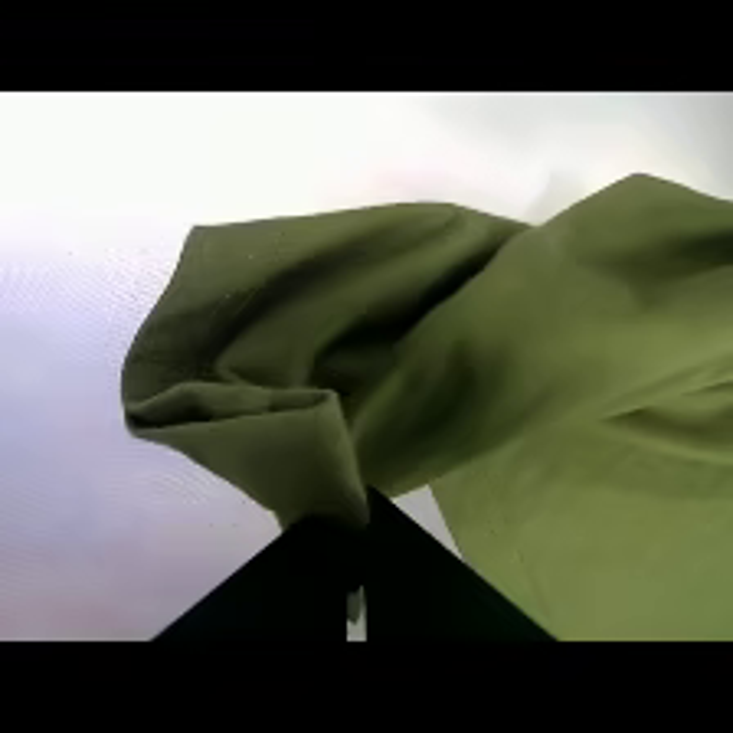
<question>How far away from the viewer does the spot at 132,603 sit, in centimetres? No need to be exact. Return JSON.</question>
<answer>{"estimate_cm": 24}</answer>
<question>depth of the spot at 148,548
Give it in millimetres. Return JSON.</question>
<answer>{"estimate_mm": 230}</answer>
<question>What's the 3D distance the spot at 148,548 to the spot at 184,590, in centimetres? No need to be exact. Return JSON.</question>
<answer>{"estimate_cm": 2}</answer>
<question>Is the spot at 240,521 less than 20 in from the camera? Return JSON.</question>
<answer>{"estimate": true}</answer>
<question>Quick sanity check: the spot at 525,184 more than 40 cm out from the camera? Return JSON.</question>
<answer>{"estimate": false}</answer>
